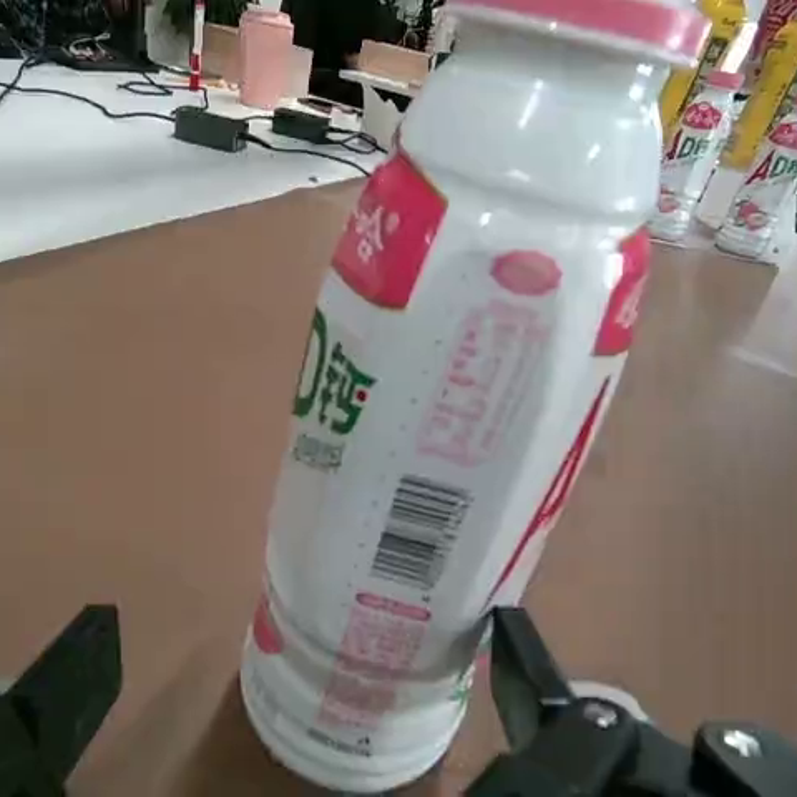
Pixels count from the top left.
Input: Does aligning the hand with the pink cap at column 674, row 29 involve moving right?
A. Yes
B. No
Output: A.
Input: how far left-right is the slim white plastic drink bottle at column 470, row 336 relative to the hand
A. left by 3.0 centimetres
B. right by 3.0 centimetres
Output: B.
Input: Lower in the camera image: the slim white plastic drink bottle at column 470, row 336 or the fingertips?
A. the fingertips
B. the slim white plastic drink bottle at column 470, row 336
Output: A.
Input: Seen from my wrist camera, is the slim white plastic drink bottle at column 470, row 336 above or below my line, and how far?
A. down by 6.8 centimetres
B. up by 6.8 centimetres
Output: B.
